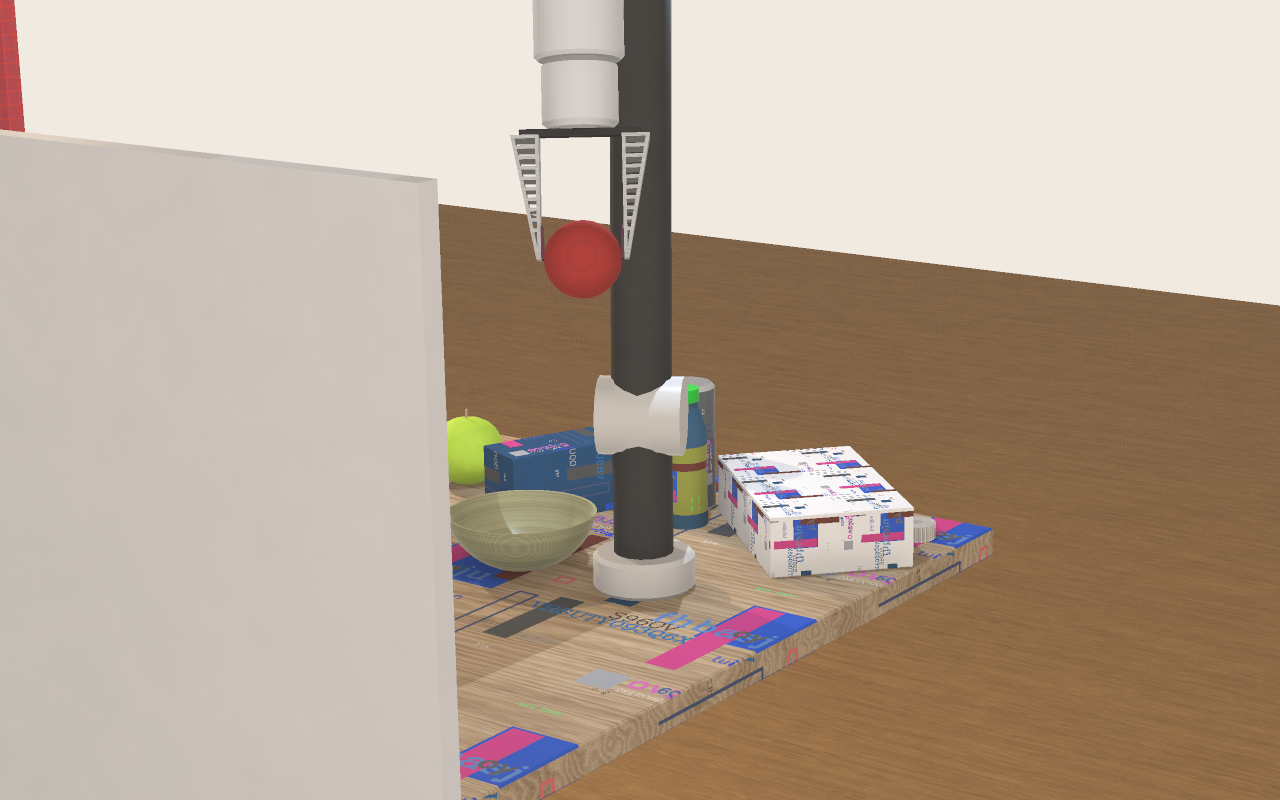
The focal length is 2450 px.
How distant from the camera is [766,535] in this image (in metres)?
2.321

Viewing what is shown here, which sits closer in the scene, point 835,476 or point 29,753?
point 29,753

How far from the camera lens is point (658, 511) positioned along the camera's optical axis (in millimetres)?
2259

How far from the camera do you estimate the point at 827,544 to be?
2.319 m

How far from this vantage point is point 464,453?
2.595 meters

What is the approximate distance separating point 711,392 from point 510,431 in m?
3.225

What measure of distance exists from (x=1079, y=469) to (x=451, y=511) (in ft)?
10.344

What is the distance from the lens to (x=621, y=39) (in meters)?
1.888

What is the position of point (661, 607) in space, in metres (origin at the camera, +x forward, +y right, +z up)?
(2.242, 0.020, -0.190)

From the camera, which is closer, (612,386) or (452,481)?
(612,386)

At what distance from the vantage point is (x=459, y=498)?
8.481 feet

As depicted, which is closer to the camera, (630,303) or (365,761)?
(365,761)

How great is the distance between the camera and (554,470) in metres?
2.488

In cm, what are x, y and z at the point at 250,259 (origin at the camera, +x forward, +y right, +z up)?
(178.7, -28.5, 10.3)

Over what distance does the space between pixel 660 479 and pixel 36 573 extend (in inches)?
22.51

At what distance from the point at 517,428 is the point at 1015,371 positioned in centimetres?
131.9

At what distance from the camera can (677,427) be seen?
222.0cm

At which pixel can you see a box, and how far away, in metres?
(815, 511), 2.316 metres
